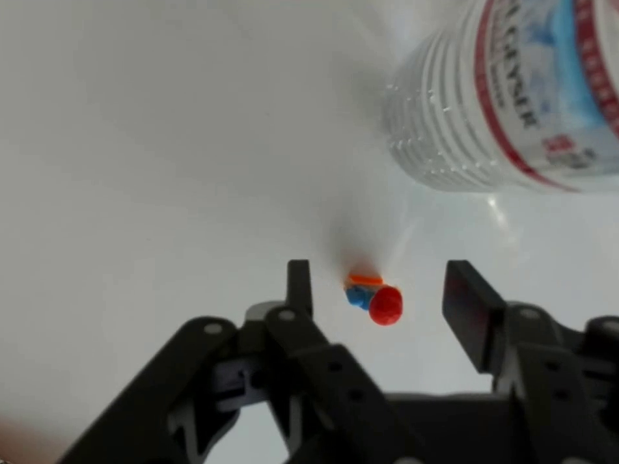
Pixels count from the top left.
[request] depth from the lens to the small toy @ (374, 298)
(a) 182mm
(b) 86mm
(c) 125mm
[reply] a
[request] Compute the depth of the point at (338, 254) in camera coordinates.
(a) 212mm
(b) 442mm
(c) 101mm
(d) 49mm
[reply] a
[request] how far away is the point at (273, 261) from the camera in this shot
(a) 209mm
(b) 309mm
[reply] a
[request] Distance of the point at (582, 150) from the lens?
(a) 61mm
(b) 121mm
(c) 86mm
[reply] c
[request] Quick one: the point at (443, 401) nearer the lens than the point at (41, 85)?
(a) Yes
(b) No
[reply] a
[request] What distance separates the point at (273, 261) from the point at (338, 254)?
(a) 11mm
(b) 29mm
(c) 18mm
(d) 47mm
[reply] b
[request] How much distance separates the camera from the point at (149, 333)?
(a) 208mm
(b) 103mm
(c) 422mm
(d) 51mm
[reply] a
